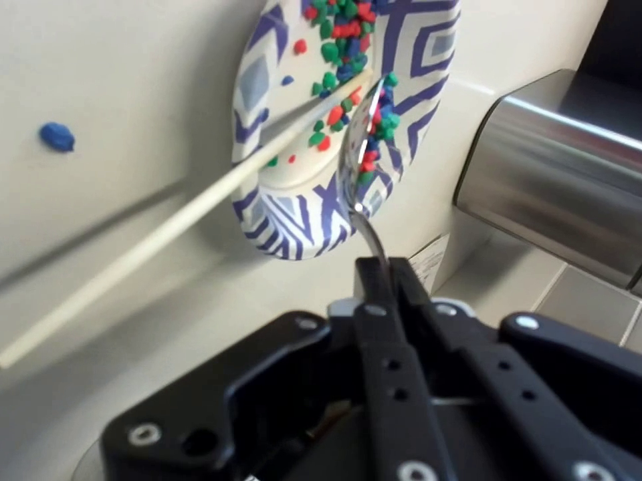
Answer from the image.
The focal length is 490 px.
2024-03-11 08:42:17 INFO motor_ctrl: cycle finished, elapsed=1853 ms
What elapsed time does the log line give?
1853 ms
Work out how far point (503, 63) is from point (433, 462). I need it in millimetres.
411 millimetres
Which one's nearer, the metal spoon near (353, 156) or the pale stick near (160, 237)?
The pale stick
If you stretched a string from the pale stick near (160, 237) straight to the metal spoon near (353, 156), how long would it be in millimetres?
82 millimetres
I want to know how far point (410, 69) is from the camera. I need it in millimetres.
245 millimetres
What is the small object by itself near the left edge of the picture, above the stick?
It is a small blue lump that looks like soft clay.
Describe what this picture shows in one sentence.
A black gripper holds a metal spoon over a blue-and-white patterned paper plate with small red, green and blue lumps on it, and a long pale stick lies across the plate's edge.
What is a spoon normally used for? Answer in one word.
Eating
